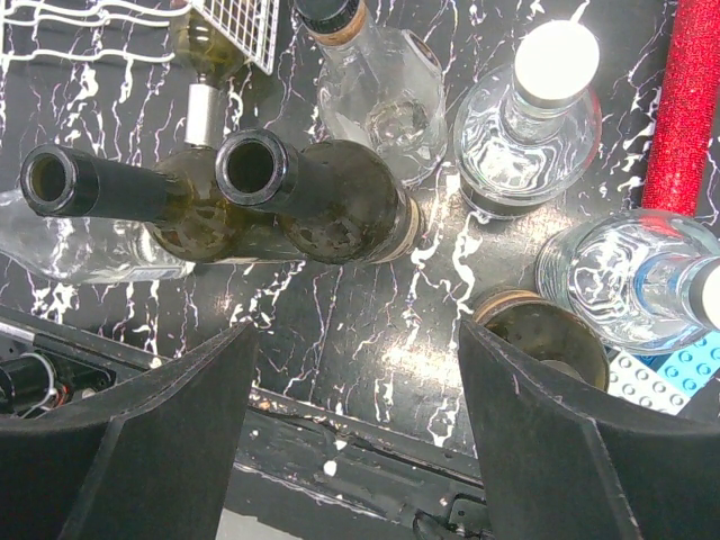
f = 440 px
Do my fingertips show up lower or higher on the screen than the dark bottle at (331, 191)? Lower
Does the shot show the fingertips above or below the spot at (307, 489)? Above
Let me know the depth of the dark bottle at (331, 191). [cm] 20.7 cm
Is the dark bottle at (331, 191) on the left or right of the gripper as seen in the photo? Left
